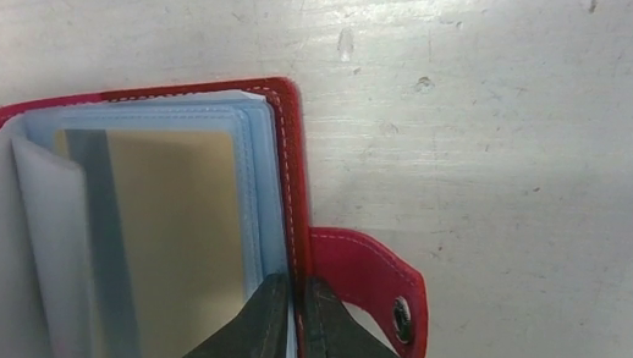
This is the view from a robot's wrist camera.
Depth of the surface at (245,275) from the viewer? No need to be exact.
Answer:
15 cm
What's the depth of the surface at (324,106) in this frame? No need to be exact.
Answer:
14 cm
Say whether the surface at (226,306) sits closer to the lens than the surface at (262,309) does. (yes/no)
Answer:
No
Camera distance of the surface at (546,271)? No need to be exact.
Answer:
13 cm
Quick one: depth of the surface at (183,128)? No need to be exact.
Answer:
14 cm
